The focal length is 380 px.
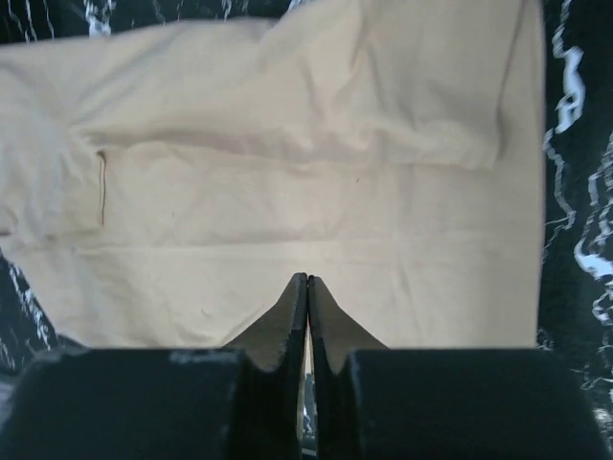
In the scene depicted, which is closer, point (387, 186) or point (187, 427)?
point (187, 427)

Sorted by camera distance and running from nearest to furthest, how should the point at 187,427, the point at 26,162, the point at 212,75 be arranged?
the point at 187,427 < the point at 212,75 < the point at 26,162

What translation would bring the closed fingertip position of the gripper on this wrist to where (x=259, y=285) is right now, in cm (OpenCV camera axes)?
(-5.2, 3.4, 24.2)

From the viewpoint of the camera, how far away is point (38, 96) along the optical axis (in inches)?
16.30

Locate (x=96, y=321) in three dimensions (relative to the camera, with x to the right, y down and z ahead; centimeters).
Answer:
(-29.2, 11.9, 50.8)

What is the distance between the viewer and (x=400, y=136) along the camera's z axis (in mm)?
296

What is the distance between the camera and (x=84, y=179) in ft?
1.41

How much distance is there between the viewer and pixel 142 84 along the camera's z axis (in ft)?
1.19

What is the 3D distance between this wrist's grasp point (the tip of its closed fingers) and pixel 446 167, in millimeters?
193

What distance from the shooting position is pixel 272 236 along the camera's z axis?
1.200 feet

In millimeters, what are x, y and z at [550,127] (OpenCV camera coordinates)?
(168, -74, 260)

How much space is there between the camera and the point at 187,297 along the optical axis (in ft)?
1.42

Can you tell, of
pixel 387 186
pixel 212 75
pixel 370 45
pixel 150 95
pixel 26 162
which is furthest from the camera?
pixel 26 162

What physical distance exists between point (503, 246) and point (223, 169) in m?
0.26

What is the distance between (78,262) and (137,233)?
0.400 feet

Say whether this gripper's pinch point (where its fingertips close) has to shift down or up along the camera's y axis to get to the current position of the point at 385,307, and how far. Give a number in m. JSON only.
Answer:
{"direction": "down", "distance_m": 0.048}

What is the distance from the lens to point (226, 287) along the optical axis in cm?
40.8

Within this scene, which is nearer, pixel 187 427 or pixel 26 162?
pixel 187 427

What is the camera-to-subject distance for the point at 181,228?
1.319ft

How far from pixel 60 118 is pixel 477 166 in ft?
1.42

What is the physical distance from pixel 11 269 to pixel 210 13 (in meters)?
0.48

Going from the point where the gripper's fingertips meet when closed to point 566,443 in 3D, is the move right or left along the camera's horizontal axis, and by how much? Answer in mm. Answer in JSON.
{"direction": "right", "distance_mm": 22}

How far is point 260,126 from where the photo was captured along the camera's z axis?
335 mm

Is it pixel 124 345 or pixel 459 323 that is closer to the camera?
pixel 459 323

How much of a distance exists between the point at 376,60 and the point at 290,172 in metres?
0.12

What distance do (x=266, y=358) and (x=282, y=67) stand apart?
29.0 cm

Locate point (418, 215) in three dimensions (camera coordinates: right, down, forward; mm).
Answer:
(90, -16, 312)
